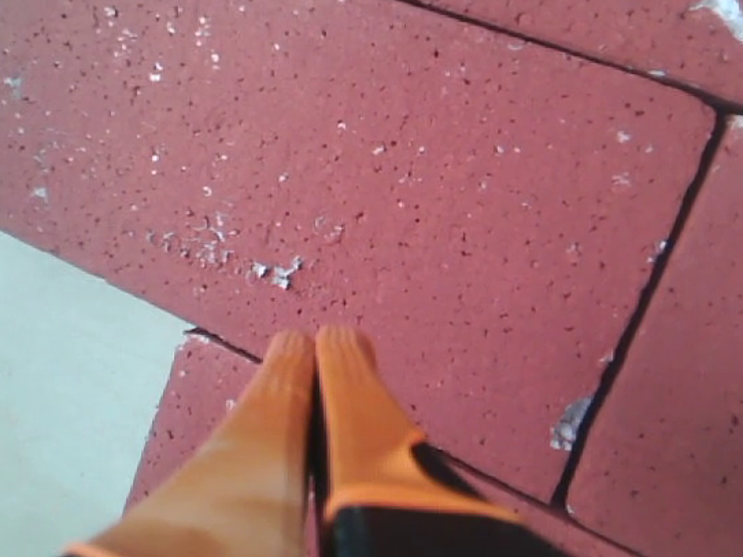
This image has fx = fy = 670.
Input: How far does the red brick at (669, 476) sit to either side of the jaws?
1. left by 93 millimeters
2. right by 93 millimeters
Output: 2. right by 93 millimeters
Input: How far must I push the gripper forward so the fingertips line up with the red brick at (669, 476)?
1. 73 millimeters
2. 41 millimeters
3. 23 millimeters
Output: 2. 41 millimeters
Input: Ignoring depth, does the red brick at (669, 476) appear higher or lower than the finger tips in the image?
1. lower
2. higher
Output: 1. lower
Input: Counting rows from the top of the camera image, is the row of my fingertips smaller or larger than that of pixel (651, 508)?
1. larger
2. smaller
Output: 2. smaller
